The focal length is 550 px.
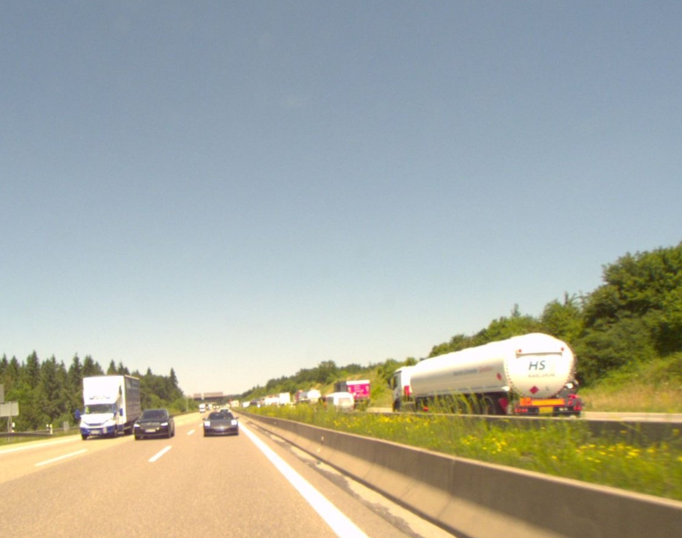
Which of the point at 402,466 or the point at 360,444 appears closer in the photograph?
the point at 402,466

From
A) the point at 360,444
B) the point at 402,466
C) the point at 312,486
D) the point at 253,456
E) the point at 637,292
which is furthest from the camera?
the point at 637,292

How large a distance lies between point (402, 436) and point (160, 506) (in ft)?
16.8

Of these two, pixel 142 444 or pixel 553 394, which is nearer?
pixel 553 394

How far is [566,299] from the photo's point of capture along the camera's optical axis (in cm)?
5972

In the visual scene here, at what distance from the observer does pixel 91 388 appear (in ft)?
98.9

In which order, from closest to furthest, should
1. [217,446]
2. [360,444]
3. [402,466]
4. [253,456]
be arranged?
[402,466]
[360,444]
[253,456]
[217,446]

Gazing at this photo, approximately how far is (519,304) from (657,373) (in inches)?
1216

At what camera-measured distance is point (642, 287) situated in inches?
1844

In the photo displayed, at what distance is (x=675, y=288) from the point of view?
45.2 m

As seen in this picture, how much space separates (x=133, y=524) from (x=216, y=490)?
3.13 meters

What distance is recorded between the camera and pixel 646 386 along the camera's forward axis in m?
38.5

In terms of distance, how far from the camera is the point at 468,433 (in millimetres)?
8614

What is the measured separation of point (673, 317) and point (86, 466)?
39396 millimetres

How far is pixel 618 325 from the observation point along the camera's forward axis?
154ft

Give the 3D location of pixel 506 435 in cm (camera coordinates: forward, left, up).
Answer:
(906, -254, -265)

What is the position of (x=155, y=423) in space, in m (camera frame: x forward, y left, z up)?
(25.78, 9.39, -7.56)

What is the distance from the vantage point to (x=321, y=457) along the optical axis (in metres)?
14.1

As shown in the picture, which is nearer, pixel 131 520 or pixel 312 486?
pixel 131 520

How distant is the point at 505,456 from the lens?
7554 millimetres

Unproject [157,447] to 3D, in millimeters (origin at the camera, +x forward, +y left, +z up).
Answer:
(20945, 7633, -7211)

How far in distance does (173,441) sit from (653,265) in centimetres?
3800

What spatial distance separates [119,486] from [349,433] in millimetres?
5744
